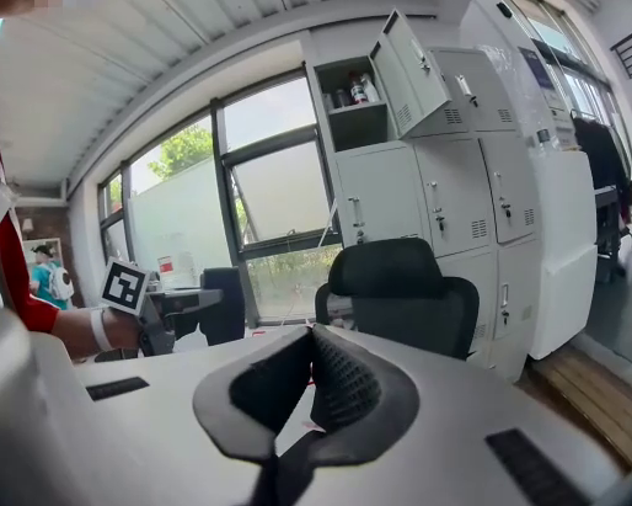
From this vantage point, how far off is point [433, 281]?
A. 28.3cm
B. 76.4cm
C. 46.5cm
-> C.
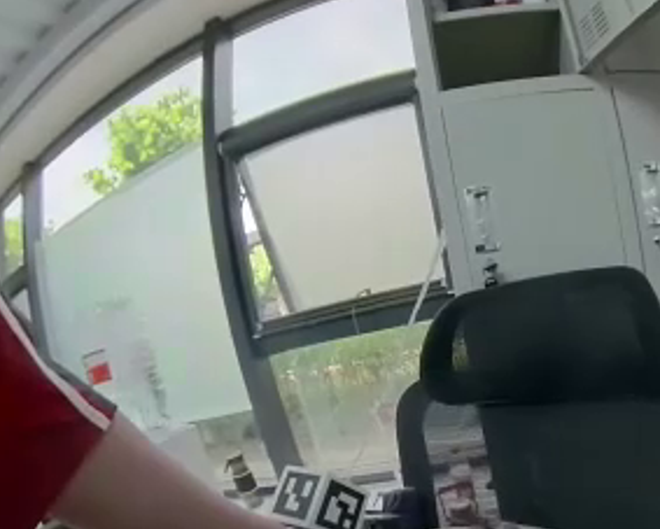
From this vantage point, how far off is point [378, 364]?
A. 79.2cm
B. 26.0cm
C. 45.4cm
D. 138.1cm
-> D.
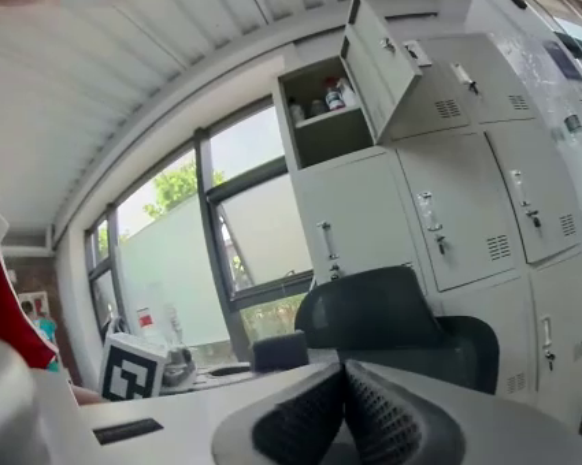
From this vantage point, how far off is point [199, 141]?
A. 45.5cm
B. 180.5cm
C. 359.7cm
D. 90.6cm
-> B.
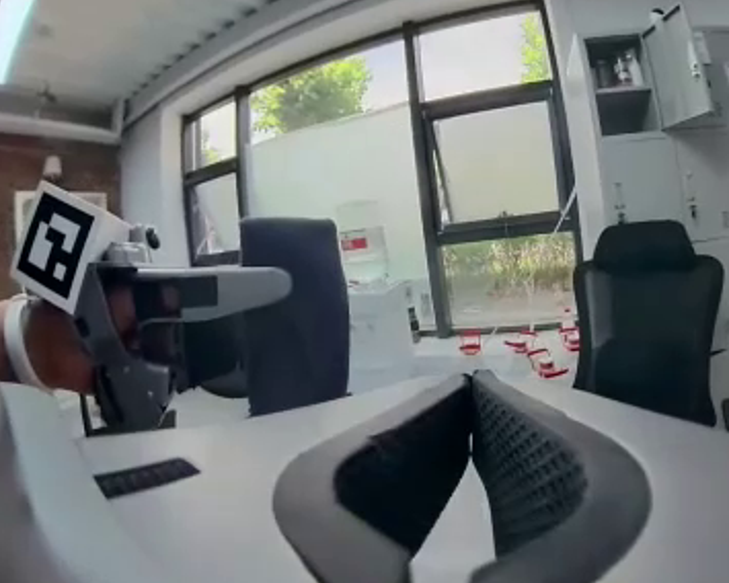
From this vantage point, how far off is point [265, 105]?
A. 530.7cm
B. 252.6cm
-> B.
